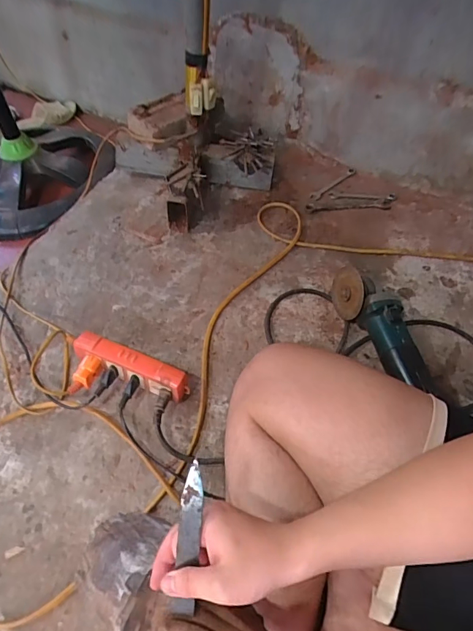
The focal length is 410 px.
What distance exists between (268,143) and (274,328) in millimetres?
400

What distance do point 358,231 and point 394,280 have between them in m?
0.144

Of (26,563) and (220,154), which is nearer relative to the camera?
(26,563)

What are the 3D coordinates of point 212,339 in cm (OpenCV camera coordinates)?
(-4.2, 4.2, 73.7)

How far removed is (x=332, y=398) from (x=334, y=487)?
9.4 centimetres

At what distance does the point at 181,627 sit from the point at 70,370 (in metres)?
0.436

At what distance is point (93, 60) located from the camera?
1016 millimetres

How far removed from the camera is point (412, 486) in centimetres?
37.1

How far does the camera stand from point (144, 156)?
2.851ft

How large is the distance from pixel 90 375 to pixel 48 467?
14.2 centimetres

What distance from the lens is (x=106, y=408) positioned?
663 millimetres

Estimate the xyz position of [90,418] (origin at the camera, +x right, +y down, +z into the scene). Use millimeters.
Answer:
(-227, 161, 645)

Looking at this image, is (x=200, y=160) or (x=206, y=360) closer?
(x=206, y=360)

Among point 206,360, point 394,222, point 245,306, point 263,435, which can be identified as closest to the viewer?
point 263,435

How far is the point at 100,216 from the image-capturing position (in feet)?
2.836

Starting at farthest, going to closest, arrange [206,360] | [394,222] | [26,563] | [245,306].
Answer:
[394,222]
[245,306]
[206,360]
[26,563]

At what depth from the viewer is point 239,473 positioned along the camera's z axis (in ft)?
1.569

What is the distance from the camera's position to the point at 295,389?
1.574 feet

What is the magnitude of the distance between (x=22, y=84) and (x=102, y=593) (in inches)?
50.22

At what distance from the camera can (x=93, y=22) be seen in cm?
91.7

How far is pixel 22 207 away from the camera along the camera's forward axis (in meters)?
0.930

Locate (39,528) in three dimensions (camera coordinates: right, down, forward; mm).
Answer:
(-268, 289, 561)

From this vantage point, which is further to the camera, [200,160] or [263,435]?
[200,160]
